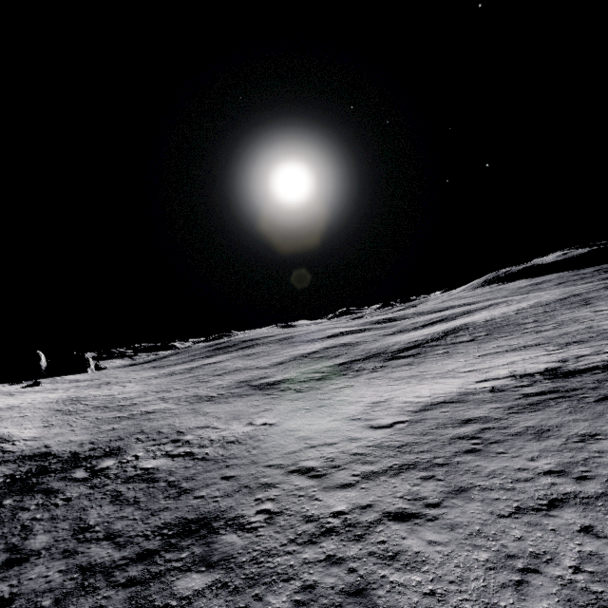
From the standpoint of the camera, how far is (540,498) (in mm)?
7887

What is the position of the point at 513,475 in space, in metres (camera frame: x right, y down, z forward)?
(6.22, 5.09, 9.02)

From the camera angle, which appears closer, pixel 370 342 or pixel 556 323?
pixel 556 323

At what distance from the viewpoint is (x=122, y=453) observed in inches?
741

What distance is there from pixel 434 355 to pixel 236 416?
18417 millimetres

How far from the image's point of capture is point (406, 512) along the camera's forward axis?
28.0 feet

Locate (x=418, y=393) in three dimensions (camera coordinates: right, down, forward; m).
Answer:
(7.13, 5.59, 18.94)

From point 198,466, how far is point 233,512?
5240 millimetres

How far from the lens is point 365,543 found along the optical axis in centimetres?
777

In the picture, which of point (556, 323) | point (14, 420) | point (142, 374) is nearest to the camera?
point (556, 323)

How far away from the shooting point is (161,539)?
397 inches

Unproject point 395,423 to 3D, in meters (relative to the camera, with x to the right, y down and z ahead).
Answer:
(4.53, 5.89, 15.02)

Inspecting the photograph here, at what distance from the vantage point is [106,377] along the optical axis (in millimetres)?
71312

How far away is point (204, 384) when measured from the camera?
38.1 m

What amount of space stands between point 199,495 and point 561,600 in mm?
11452

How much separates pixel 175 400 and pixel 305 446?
70.1 ft

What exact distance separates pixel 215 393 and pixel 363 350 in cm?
1971

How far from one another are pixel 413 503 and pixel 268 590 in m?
4.46

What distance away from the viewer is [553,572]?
5.91 metres

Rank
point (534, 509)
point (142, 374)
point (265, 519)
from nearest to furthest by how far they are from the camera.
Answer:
point (534, 509)
point (265, 519)
point (142, 374)

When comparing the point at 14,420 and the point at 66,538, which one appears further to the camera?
the point at 14,420

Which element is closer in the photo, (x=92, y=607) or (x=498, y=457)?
(x=92, y=607)

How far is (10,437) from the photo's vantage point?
81.8 ft
